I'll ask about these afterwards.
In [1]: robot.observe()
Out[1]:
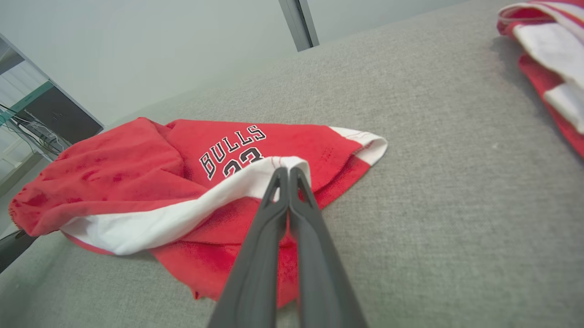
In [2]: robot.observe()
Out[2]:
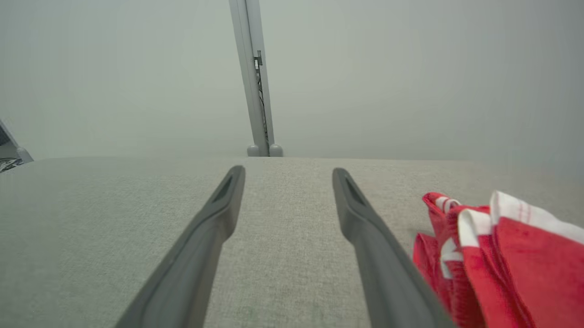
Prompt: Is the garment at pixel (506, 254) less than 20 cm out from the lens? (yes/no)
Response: Yes.

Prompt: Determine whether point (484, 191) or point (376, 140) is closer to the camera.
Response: Point (484, 191).

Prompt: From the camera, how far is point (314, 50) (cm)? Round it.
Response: 53 cm.

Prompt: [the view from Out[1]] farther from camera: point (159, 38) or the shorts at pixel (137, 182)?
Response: Point (159, 38).

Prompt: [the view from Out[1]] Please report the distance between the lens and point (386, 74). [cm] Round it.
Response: 20 cm.

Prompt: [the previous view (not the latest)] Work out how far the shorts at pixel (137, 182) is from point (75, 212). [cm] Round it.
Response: 5 cm.

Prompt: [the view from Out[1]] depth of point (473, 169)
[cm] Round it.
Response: 11 cm.

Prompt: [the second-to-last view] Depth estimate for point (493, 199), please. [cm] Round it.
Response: 10 cm.

